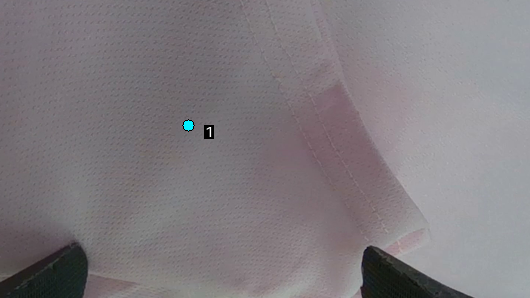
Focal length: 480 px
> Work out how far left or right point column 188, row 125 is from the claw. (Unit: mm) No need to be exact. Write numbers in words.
nine millimetres to the left
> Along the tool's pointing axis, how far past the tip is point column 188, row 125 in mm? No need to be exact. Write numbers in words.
twenty-two millimetres
